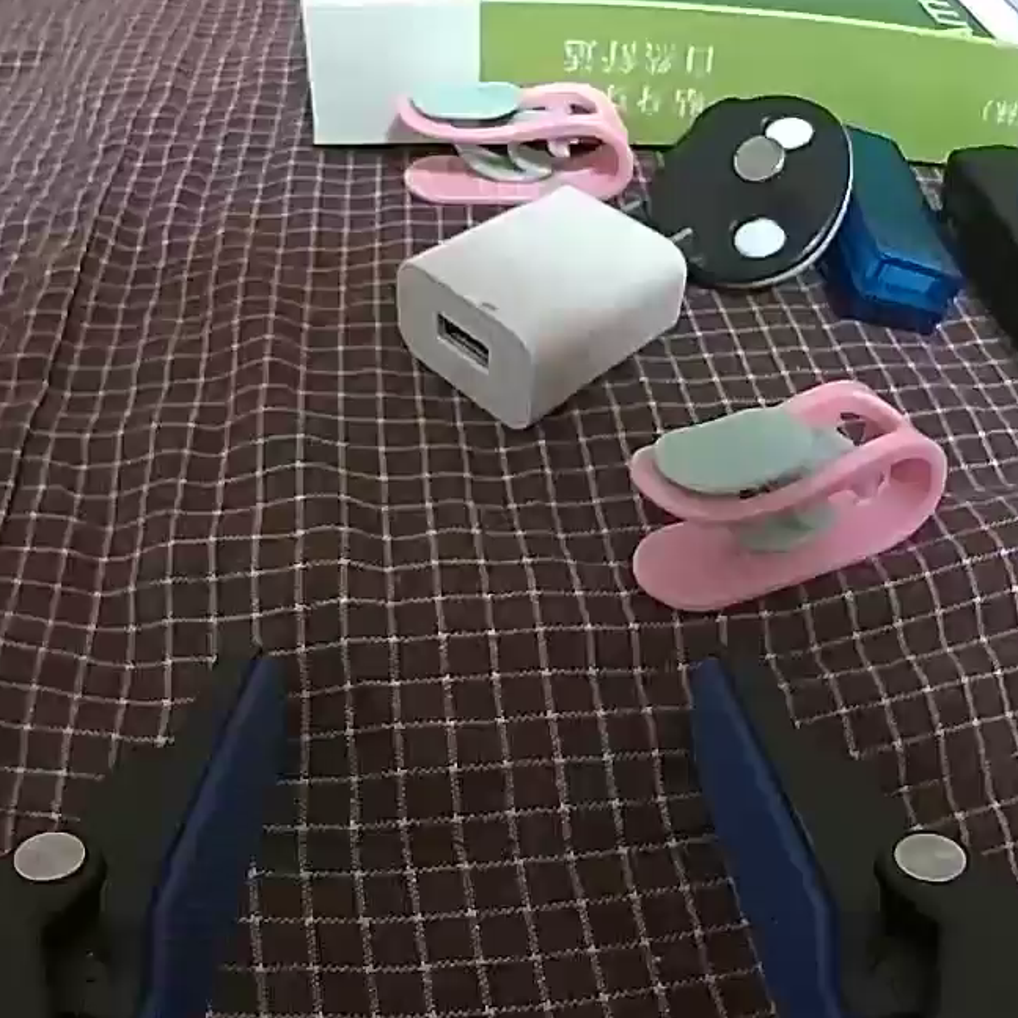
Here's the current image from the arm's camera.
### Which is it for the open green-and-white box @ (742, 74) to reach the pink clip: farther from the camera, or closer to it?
closer

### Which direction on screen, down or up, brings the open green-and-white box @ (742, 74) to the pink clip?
down

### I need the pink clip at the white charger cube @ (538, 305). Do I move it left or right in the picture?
left

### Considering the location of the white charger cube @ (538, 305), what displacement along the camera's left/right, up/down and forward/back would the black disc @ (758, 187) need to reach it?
4.5 cm to the left, 2.7 cm down and 3.0 cm back

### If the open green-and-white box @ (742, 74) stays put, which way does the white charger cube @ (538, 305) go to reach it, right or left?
right

